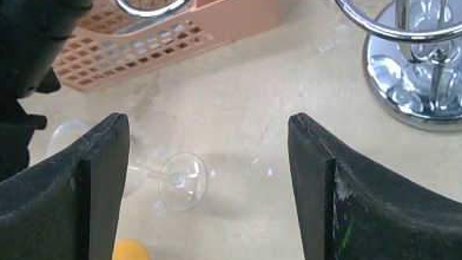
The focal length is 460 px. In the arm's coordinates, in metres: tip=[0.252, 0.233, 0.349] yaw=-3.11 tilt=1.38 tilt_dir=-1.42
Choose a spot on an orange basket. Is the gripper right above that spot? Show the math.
Orange basket: at (113, 47)
Spot straight below the gripper: (417, 232)
Error right in the image ~ -0.298 m
Error up in the image ~ 0.233 m
Image right, in the arm's axes = (cos(yaw), sin(yaw)) = (cos(-3.11), sin(-3.11)) = (-1.000, -0.032)
Image up, in the arm's axes = (-sin(yaw), cos(yaw)) = (0.032, -1.000)
Move = error right * image right + error up * image up = -0.298 * (-1.000, -0.032) + 0.233 * (0.032, -1.000) = (0.305, -0.223) m
Goal = tip + move = (0.252, 0.233) + (0.305, -0.223) = (0.557, 0.010) m
Length of the move = sqrt(0.305**2 + (-0.223)**2) = 0.378 m
Lined up (within 0.02 m)? 0.378 >= 0.02, so no
